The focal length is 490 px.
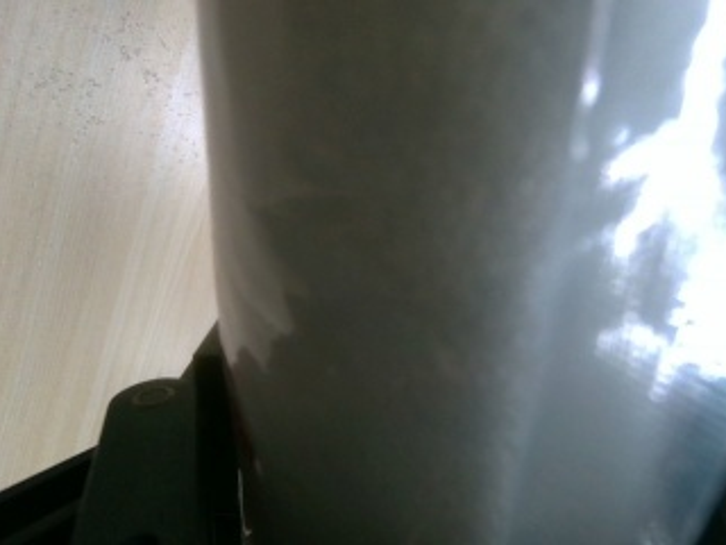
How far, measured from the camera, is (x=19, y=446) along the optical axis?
0.703 feet

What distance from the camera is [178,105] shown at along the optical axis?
0.237 meters

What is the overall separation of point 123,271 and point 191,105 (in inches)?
3.49

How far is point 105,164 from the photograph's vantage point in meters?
0.202

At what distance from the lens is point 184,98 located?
23.9 cm

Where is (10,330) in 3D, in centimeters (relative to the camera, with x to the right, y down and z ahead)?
(-13.3, 2.2, 18.6)

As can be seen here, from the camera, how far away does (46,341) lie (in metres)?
0.207

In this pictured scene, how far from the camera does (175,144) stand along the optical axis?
0.245m

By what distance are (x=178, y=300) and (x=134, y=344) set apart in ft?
0.133

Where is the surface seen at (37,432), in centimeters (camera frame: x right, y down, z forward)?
(-14.7, 7.2, 22.3)

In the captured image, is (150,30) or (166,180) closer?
(150,30)

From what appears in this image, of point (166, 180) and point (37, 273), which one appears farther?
point (166, 180)

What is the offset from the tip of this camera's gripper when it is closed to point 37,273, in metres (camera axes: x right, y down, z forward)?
(-0.134, -0.006, 0.076)

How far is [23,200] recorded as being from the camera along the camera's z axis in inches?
6.71

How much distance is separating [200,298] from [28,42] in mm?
210

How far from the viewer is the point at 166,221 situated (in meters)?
0.263

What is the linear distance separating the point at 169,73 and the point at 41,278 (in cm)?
10.3

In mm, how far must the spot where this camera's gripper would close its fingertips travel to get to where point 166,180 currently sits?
183

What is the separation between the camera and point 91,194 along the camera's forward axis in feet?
0.659

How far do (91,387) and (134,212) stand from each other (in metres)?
0.094

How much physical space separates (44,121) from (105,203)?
0.161 feet

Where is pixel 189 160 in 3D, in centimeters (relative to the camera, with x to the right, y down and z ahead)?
(-9.2, -6.0, 26.3)
